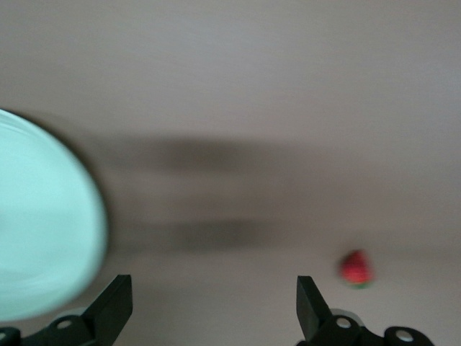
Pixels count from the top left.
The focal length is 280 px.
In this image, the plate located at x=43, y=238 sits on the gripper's left.
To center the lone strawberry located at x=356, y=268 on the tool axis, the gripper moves 14.3 centimeters to the right and 4.9 centimeters down.
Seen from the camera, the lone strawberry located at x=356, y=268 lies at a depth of 29.9 centimeters.
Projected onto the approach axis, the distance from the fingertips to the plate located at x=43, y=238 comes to 9.9 centimeters.
